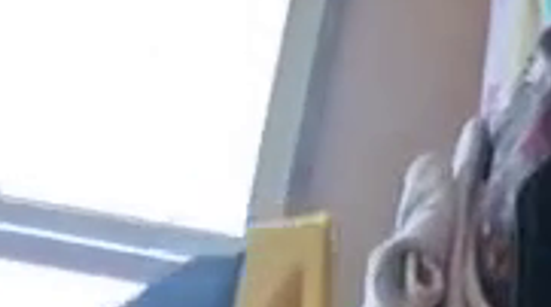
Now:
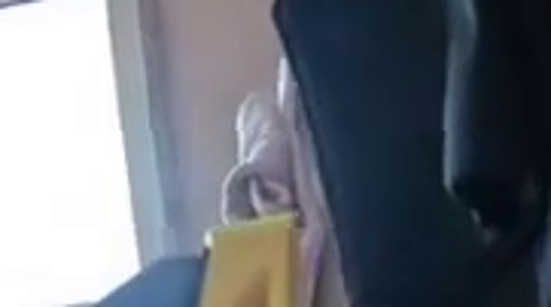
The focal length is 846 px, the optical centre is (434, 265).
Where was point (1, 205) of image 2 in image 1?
[142, 109]
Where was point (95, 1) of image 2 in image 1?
out of view
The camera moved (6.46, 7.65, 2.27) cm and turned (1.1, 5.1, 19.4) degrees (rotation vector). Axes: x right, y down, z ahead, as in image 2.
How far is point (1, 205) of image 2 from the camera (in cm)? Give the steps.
Same point in image 1: (142, 109)
Lens distortion: too large to triangulate
Depth ≈ 161.8 cm
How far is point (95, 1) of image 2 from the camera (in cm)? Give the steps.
Same point in image 1: out of view, so can't triangulate
Depth ≈ 167.5 cm
